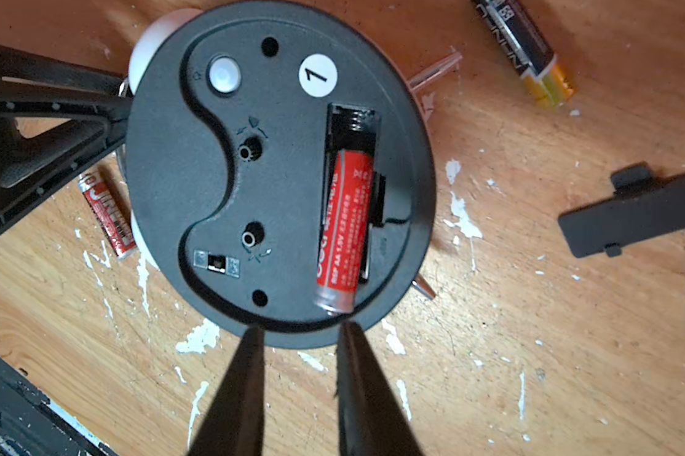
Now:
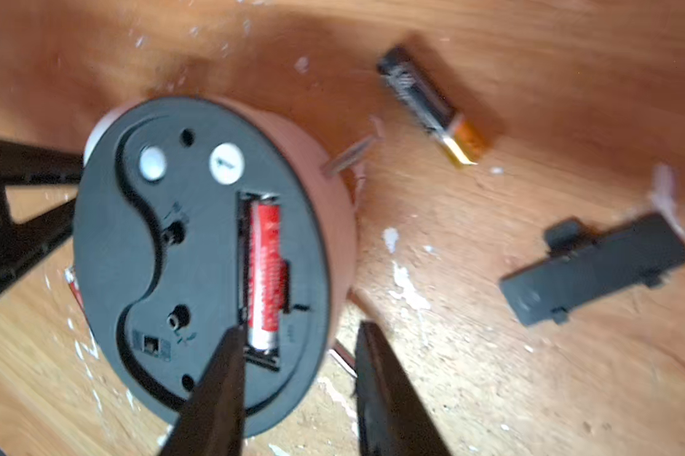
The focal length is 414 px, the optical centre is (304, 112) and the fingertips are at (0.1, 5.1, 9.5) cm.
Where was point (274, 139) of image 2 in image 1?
[379, 50]
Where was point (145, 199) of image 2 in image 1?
[215, 112]
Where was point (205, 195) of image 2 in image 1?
[289, 108]
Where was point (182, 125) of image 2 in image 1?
[264, 32]
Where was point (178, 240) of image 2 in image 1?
[255, 156]
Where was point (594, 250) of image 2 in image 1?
[659, 194]
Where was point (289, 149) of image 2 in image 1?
[392, 62]
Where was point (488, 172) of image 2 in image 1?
[566, 114]
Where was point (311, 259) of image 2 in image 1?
[411, 174]
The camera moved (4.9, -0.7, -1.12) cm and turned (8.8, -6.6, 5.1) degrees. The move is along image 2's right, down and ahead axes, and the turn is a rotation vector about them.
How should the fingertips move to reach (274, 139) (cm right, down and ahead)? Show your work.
Same point in image 1: (379, 50)
Lens distortion: small
With the camera's turn undone = (379, 50) rotated by (-8.8, 6.6, -5.1) degrees = (425, 105)
Parallax in x = 425 − 274 = 151 px
Pixels from centre = 425 − 304 = 121 px
Depth = (focal length × move right − pixels from centre × move ahead) / parallax = (414 × 4.9 − 121 × (-1.12)) / 151 = (2028.6 − (-135.52)) / 151 = 2164.12 / 151 = 14.3 cm
Right of the camera = (x − centre x) × depth / focal length = (274 − 304) × 14.3 / 414 = -1.0 cm
Down from the camera = (y − centre y) × depth / focal length = (139 − 112) × 14.3 / 414 = 0.9 cm
From the fingertips = (right, down, depth) − fingertips = (-1.0, 0.9, 14.3) − (0.1, 5.1, 9.5) = (-1.1, -4.2, 4.8) cm
Between the fingers? no
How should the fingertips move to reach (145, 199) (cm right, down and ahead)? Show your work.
Same point in image 1: (215, 112)
Lens distortion: small
With the camera's turn undone = (215, 112) rotated by (-8.8, 6.6, -5.1) degrees = (266, 181)
Parallax in x = 266 − 145 = 121 px
Pixels from centre = 266 − 304 = -38 px
Depth = (focal length × move right − pixels from centre × move ahead) / parallax = (414 × 4.9 − (-38) × (-1.12)) / 121 = (2028.6 − 42.56) / 121 = 1986.04 / 121 = 16.4 cm
Right of the camera ≈ -6.3 cm
Down from the camera ≈ 3.2 cm
From the fingertips = (right, down, depth) − fingertips = (-6.3, 3.2, 16.4) − (0.1, 5.1, 9.5) = (-6.4, -1.9, 6.9) cm
Between the fingers? no
